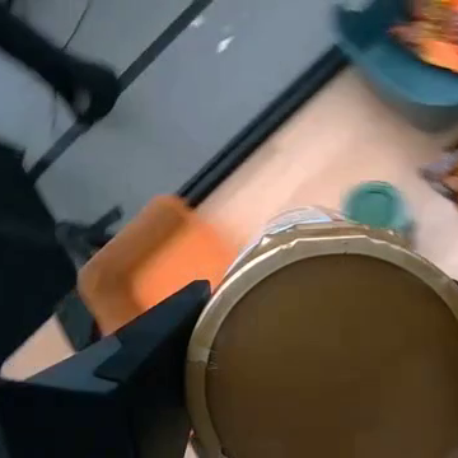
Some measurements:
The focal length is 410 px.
[request] What side-to-side motion aligns the claw with the tan spice jar near <339, 337>, in m?
[reply] Right 0.001m
